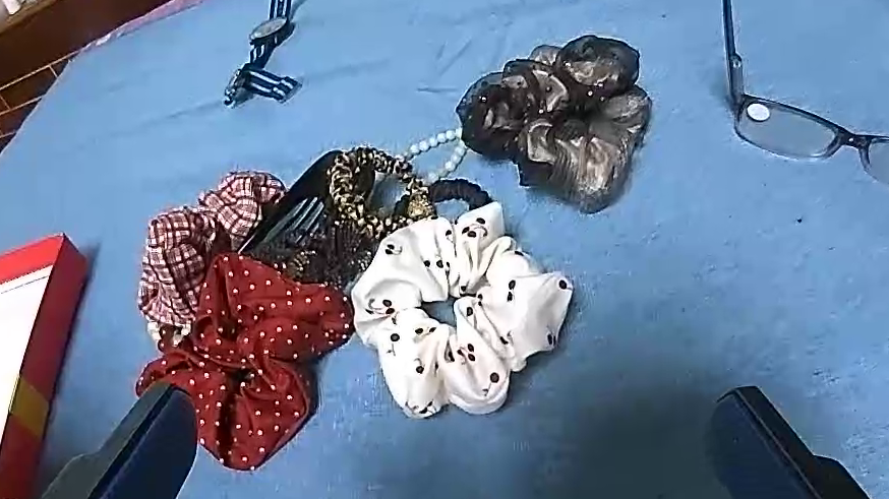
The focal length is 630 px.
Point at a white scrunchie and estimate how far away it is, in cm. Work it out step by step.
Position in the image: (507, 303)
Edge pixels: (384, 376), (520, 251)
Apparent span = sqrt((520 - 384)**2 + (376 - 251)**2) = 185 px
True span ~ 7.2 cm
Depth = focal length * true span / apparent span = 630 * 7.2 / 185 = 24.5 cm
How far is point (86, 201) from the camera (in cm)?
45.2
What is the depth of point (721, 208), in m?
0.272
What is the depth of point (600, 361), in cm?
23.6
